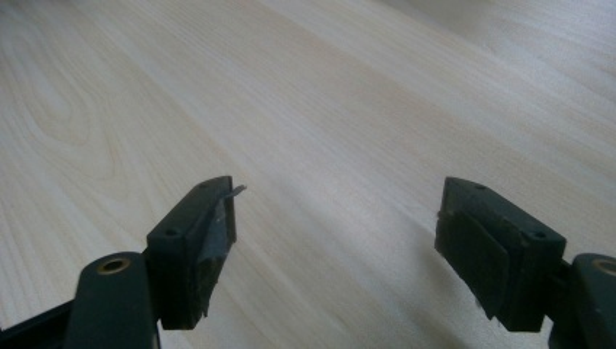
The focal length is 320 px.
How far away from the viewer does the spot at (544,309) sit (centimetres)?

approximately 6.4 cm

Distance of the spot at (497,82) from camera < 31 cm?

yes

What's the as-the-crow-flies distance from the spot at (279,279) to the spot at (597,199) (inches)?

approximately 4.7 in

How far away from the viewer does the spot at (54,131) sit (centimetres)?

approximately 16.8 cm

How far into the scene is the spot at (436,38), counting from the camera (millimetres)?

approximately 157 mm

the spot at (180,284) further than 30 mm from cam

yes

